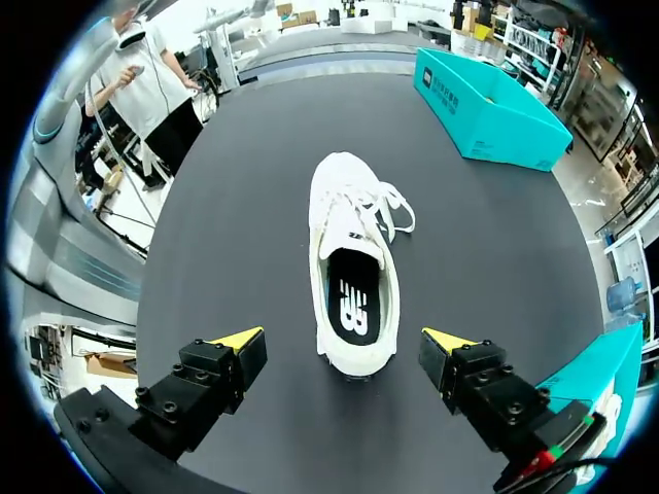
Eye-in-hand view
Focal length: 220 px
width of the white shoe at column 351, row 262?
7.2 cm
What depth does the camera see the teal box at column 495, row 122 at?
25.6 cm
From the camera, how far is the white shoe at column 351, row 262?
24.1 cm
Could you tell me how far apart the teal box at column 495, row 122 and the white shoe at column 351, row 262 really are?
35.2 cm
